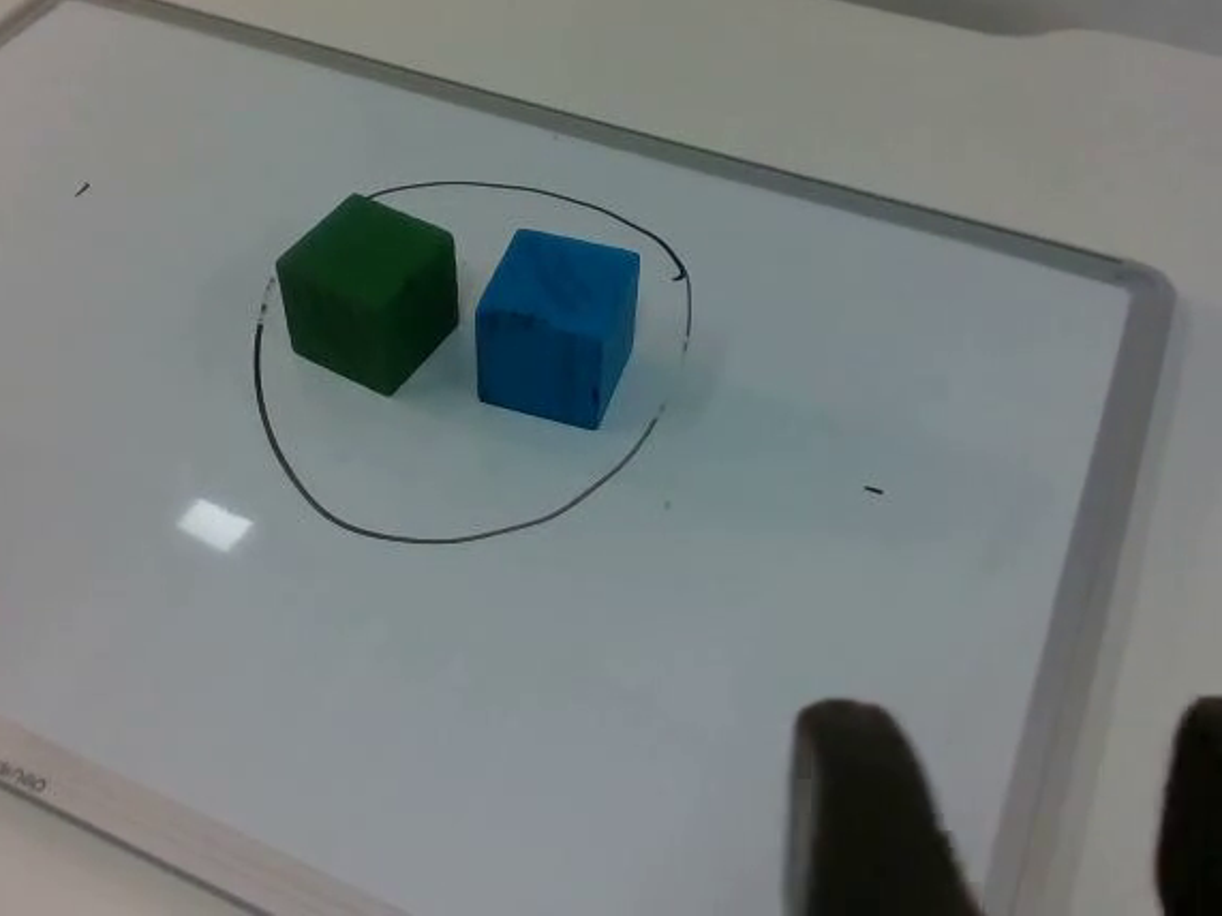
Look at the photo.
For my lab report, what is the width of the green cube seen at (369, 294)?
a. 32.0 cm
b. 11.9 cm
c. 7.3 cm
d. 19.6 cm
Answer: c.
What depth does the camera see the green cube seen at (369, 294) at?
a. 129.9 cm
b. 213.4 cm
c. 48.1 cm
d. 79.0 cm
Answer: c.
